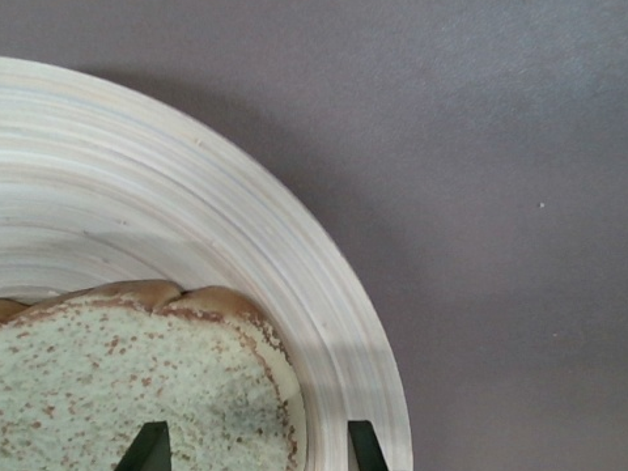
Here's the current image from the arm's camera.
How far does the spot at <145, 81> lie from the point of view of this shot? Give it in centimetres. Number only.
19.6

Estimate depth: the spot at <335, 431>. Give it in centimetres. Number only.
18.6

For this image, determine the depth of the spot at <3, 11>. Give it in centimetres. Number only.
18.9

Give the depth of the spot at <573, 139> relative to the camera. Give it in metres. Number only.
0.205

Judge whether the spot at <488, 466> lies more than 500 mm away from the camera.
No.

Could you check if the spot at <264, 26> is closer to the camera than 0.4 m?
Yes.

